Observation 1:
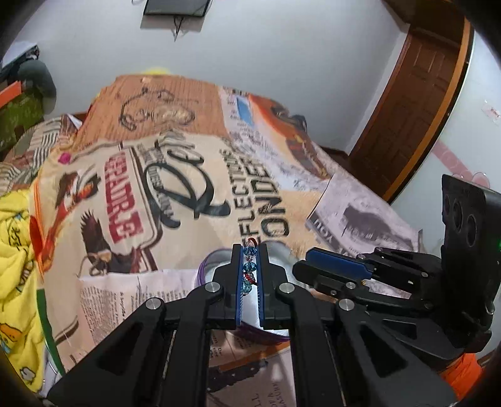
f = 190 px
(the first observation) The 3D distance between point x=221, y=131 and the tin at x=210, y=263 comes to 415 millimetres.
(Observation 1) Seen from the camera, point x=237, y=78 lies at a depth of 1217 millimetres.
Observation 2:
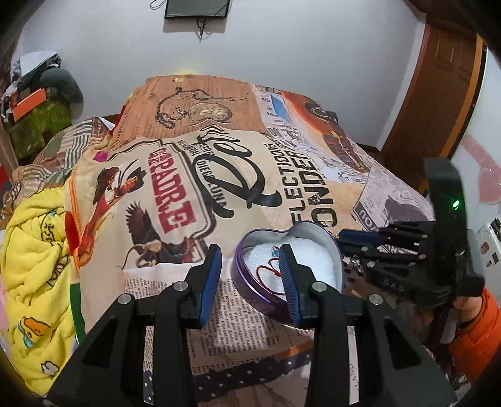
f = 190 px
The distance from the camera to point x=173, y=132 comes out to 419 millimetres.
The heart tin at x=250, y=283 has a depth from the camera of 142 millimetres.
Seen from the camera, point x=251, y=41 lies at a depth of 995 millimetres.
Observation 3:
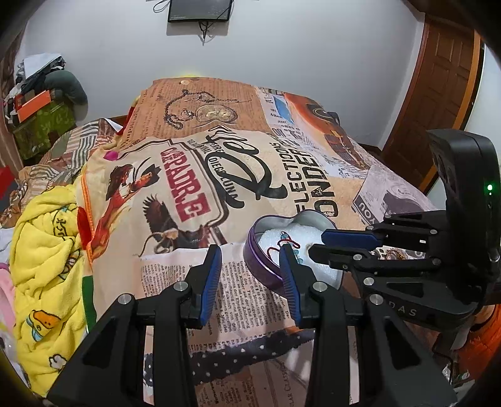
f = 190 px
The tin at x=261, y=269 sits 164 millimetres from the camera.
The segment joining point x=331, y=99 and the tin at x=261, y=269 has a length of 1760 millimetres.
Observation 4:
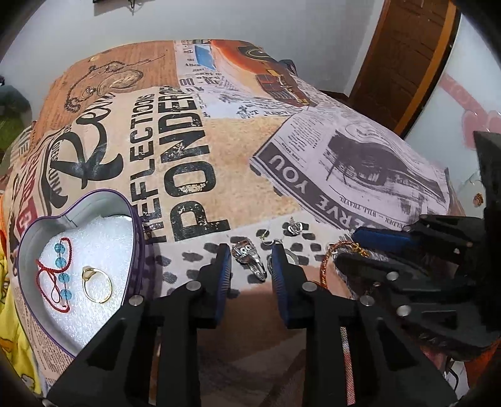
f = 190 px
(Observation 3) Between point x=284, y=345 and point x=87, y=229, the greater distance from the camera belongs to point x=87, y=229.
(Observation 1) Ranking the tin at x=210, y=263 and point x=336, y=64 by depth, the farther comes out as point x=336, y=64.
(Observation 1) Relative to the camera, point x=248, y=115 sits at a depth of 616 millimetres.
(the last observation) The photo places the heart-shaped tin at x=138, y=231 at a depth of 88 millimetres.
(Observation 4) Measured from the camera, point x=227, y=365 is 81 millimetres away.
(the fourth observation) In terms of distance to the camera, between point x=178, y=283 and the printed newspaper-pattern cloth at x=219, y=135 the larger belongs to the printed newspaper-pattern cloth at x=219, y=135.
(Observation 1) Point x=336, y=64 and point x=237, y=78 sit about 925 millimetres from each other.
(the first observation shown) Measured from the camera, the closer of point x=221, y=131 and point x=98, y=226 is point x=98, y=226.
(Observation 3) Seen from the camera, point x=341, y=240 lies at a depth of 154 millimetres.
